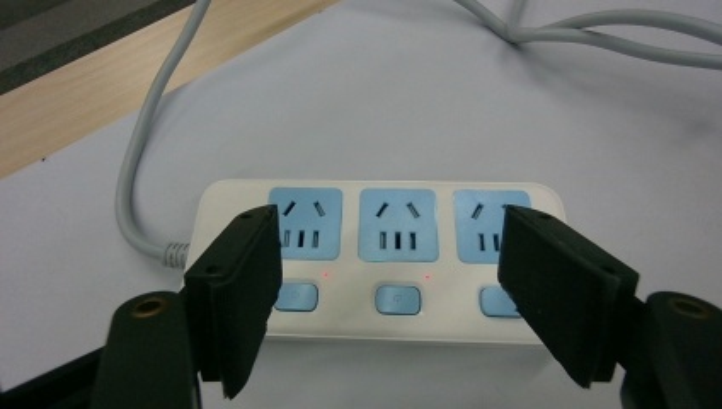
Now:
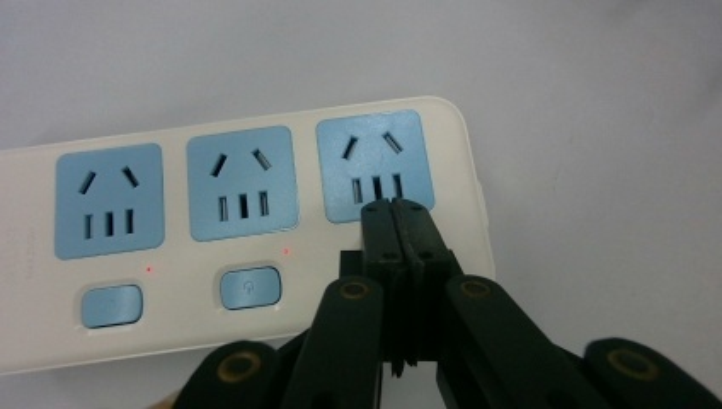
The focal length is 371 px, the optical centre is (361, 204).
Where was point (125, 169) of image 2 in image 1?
[315, 203]
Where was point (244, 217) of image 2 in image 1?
[397, 248]
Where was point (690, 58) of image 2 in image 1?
out of view
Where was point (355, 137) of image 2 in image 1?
[481, 204]
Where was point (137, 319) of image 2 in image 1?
[312, 309]
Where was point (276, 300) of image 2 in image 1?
[416, 312]
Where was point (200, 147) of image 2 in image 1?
[369, 195]
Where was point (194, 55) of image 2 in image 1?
[351, 133]
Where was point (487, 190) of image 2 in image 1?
hidden
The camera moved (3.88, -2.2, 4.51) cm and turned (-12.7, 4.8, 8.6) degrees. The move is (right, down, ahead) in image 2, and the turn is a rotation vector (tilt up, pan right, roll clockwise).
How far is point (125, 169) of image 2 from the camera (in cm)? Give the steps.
Match in image 1: (315, 203)
Lens distortion: small
With the camera's turn undone = (315, 203) rotated by (12.7, -4.8, -8.6) degrees = (276, 129)
Shift in x = 276 - 125 = 151 px
Pixels from centre = 276 - 361 = -85 px
Depth = (focal length * move right - pixels from centre * move ahead) / shift = (371 * 3.88 - (-85) * 4.51) / 151 = (1439.48 - (-383.35)) / 151 = 1822.83 / 151 = 12.1 cm
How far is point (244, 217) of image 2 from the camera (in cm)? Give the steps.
Match in image 1: (397, 248)
Lens distortion: small
With the camera's turn undone = (397, 248) rotated by (12.7, -4.8, -8.6) degrees = (366, 162)
Shift in x = 366 - 244 = 122 px
Pixels from centre = 366 - 361 = 5 px
Depth = (focal length * move right - pixels from centre * move ahead) / shift = (371 * 3.88 - 5 * 4.51) / 122 = (1439.48 - 22.55) / 122 = 1416.93 / 122 = 11.6 cm
